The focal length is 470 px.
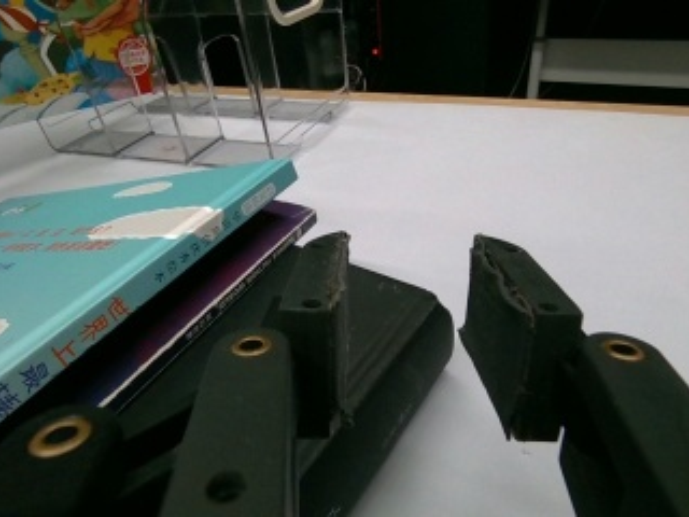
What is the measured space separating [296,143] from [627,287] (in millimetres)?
272

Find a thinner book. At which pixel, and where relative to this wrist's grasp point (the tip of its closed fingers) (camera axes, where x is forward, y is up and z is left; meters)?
[240,283], offset (0.067, -0.003, 0.054)

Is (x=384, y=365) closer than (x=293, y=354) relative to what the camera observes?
No

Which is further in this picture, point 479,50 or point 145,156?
point 479,50

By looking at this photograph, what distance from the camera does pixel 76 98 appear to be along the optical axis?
41.9 centimetres

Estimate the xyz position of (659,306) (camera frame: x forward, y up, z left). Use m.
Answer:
(0.202, -0.022, -0.142)

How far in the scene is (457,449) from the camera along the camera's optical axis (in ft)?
0.532

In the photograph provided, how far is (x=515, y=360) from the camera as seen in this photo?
0.077 metres

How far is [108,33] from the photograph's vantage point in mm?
419

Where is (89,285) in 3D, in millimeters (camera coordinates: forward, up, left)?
(145, -8, 76)

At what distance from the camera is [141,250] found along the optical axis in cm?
15.6

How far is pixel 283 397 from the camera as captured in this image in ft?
0.203

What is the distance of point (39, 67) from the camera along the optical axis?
39.0 centimetres

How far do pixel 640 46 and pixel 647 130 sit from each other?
1541mm

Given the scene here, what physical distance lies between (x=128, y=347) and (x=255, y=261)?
0.178 ft

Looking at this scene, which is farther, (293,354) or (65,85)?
(65,85)

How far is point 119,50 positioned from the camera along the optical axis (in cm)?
43.1

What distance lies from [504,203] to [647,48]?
5.520 ft
